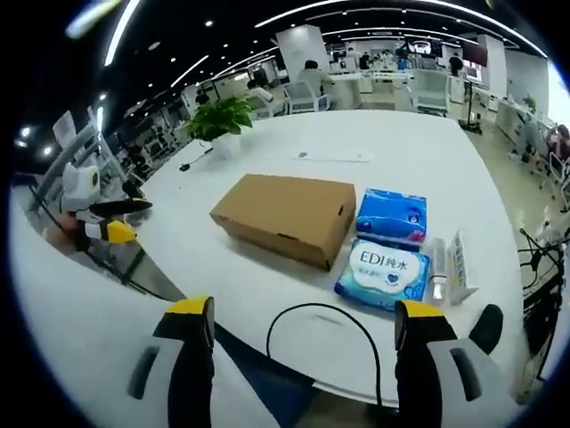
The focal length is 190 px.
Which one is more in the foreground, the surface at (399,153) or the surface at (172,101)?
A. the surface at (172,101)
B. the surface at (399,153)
B. the surface at (399,153)
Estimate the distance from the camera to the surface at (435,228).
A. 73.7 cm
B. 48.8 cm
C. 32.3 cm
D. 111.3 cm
C. 32.3 cm
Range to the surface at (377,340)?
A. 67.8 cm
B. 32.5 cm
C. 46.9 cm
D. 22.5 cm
D. 22.5 cm
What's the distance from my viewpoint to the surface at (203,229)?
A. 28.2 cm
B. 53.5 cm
B. 53.5 cm
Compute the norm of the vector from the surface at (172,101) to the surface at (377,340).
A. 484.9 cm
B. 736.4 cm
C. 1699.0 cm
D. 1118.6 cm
B. 736.4 cm
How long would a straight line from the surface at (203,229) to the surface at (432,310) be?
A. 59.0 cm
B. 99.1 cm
A. 59.0 cm
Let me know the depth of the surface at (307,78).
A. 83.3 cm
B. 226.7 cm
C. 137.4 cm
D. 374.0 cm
B. 226.7 cm
